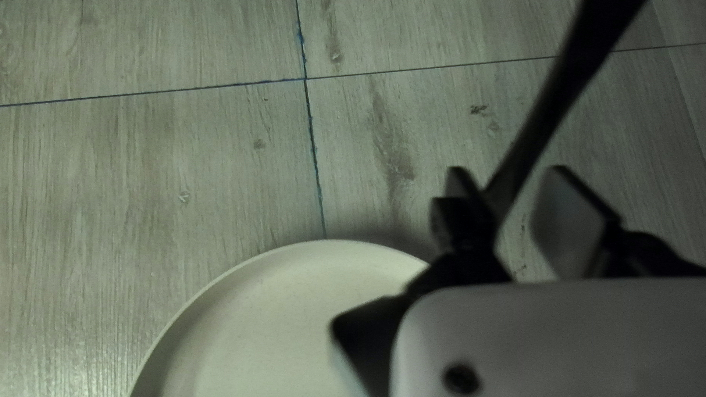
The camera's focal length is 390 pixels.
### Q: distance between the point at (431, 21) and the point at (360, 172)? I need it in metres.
Approx. 0.146 metres.

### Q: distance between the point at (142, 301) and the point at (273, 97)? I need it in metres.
Approx. 0.173 metres.

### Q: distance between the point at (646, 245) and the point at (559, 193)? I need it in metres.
Approx. 0.033 metres.

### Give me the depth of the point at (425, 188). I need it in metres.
Approx. 0.297 metres.

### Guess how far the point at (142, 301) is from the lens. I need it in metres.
Approx. 0.266 metres.

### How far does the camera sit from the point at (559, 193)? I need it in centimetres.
Approx. 14.2 centimetres.

